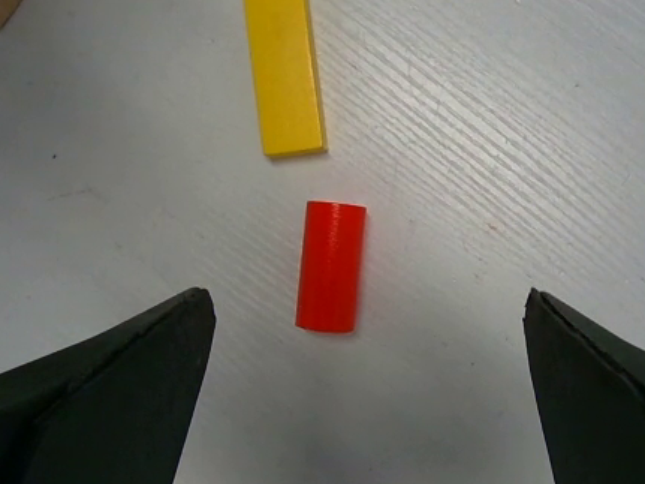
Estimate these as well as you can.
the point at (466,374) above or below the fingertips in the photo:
below
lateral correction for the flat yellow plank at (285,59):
left
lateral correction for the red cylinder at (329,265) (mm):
left 18
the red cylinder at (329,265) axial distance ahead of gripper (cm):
5
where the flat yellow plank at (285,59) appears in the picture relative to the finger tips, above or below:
above
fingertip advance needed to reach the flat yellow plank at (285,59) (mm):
123
